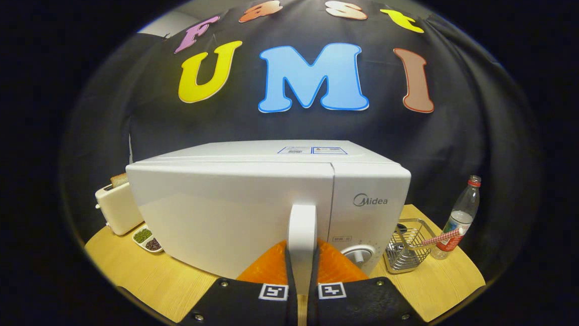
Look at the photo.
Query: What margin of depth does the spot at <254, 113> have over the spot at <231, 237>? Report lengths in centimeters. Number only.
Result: 36
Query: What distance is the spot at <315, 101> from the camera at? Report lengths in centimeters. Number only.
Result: 47
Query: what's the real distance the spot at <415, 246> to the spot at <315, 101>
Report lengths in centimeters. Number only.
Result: 49
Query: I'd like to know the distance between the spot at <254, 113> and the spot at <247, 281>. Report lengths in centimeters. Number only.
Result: 52
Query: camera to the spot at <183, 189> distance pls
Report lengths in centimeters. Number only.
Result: 14
